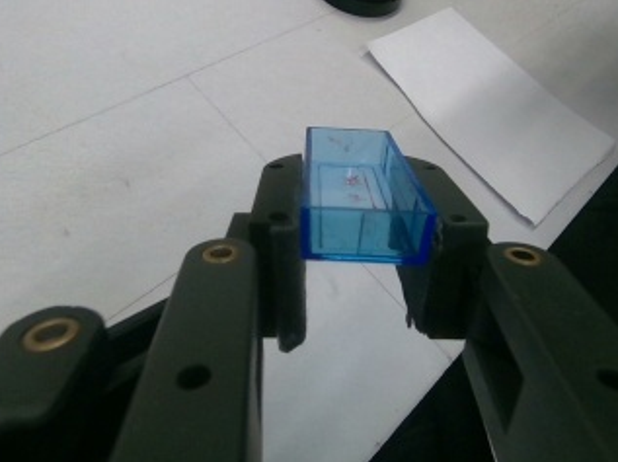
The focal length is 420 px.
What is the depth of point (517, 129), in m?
0.267
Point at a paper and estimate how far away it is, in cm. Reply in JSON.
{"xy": [525, 141], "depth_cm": 26.3}
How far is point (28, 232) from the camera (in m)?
0.173
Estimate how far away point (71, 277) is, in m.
0.169
